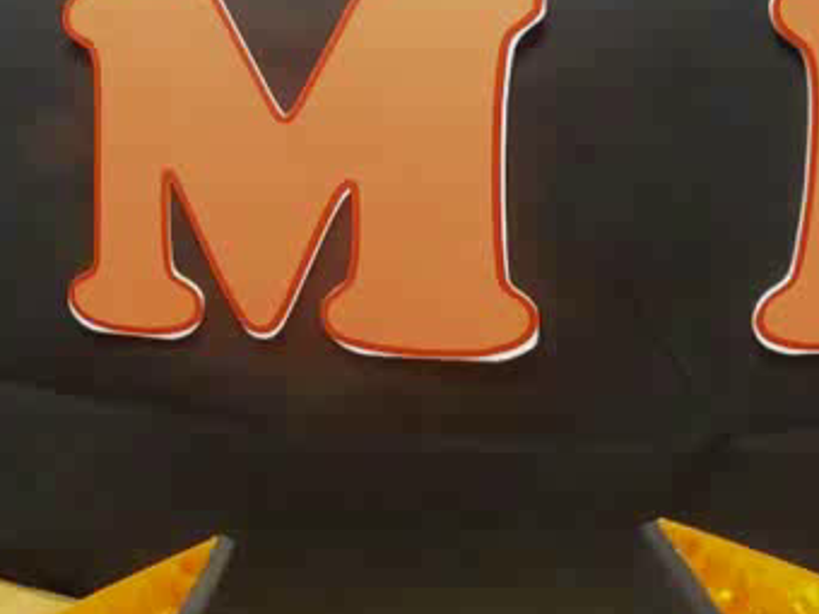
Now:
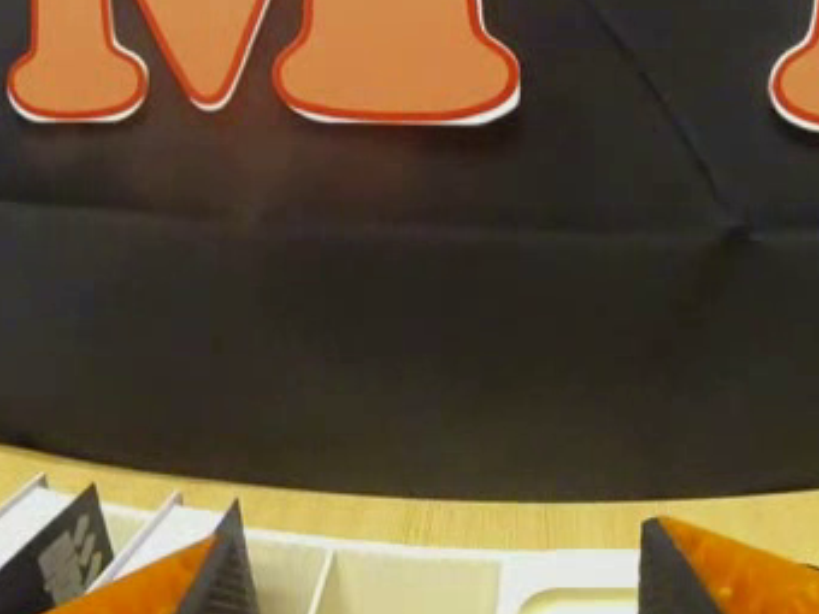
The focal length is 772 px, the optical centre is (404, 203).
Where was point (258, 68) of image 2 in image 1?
[307, 306]
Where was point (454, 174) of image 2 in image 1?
[476, 395]
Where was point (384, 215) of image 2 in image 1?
[413, 428]
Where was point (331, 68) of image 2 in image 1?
[372, 310]
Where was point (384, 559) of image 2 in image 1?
out of view
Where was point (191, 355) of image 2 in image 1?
[229, 533]
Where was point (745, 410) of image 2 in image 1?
hidden
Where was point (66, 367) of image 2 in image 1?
[107, 534]
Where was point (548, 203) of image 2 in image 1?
[557, 420]
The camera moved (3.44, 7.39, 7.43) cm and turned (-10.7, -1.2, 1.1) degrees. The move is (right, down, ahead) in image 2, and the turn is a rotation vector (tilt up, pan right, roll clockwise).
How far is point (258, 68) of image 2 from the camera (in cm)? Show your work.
Same point in image 1: (307, 306)
Lens distortion: too large to triangulate
Depth by eye ~ 46.7 cm
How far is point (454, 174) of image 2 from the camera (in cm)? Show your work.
Same point in image 1: (476, 395)
Lens distortion: too large to triangulate
Depth by eye ~ 47.5 cm
